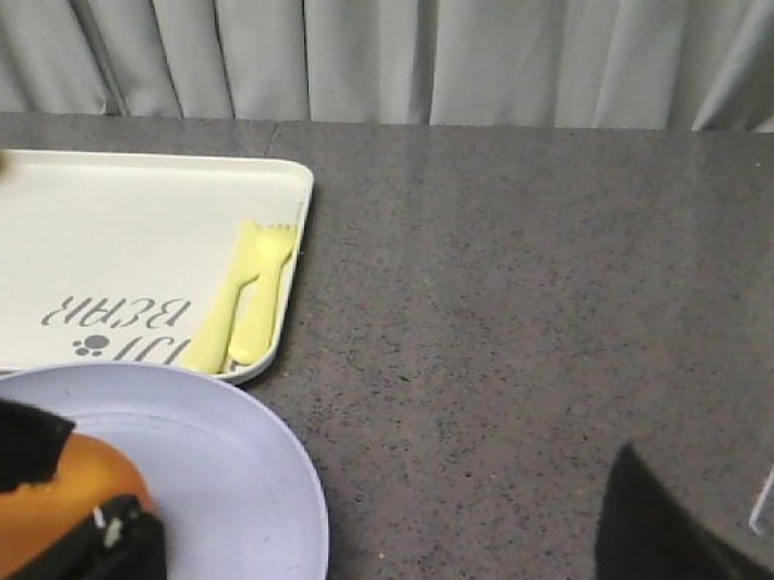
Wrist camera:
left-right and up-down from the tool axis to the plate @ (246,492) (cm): 6 to the left / 11 down
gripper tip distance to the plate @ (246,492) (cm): 23
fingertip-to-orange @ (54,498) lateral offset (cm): 11 to the left
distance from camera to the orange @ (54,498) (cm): 26
